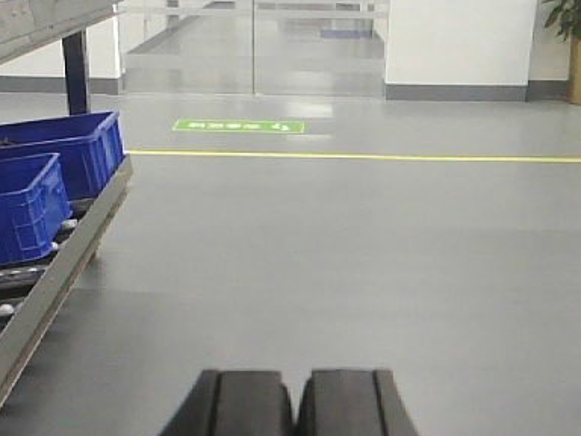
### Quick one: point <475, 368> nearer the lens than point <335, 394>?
no

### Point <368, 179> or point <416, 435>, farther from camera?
Point <368, 179>, it's more distant.

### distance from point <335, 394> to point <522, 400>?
It comes to 176 centimeters.

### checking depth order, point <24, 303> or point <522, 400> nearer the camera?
That's point <24, 303>.

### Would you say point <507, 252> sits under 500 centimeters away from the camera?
yes

